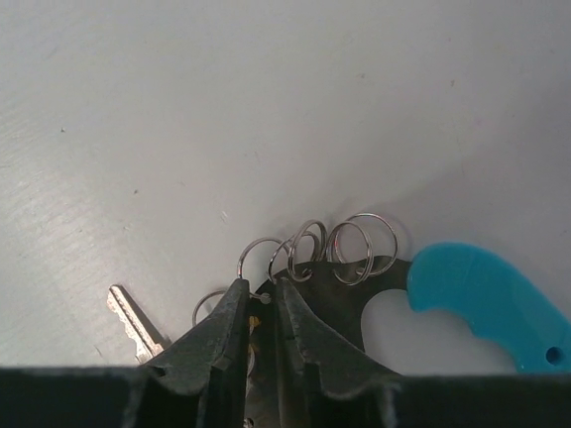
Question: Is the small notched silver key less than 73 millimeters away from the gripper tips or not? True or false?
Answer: true

